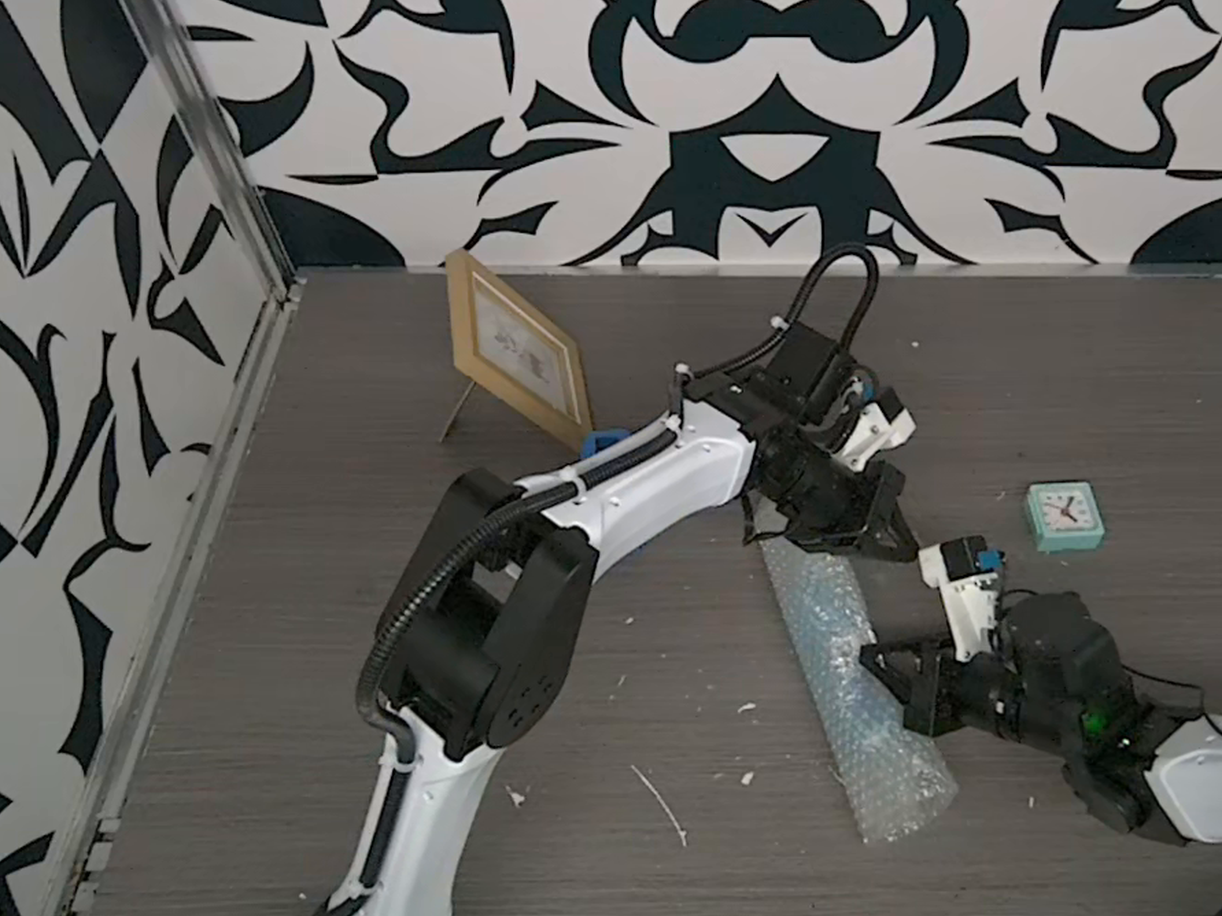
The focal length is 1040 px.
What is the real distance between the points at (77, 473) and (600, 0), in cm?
64.0
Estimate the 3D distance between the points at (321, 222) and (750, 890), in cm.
86.7
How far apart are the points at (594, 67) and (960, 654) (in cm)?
67.5
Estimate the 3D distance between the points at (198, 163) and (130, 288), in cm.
17.9
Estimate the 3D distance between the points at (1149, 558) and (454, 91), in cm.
84.5
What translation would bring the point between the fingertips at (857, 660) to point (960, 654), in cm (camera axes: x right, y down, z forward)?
6.6, -2.7, -8.6
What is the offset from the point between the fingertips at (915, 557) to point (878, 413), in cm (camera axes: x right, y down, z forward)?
-3.4, -12.3, -1.7
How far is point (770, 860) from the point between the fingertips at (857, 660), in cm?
17.1
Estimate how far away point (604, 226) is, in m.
1.21
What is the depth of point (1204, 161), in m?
1.16
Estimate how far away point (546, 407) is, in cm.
101.7
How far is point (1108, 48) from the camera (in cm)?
104.5
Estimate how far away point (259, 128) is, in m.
1.10
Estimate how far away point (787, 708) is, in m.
0.90
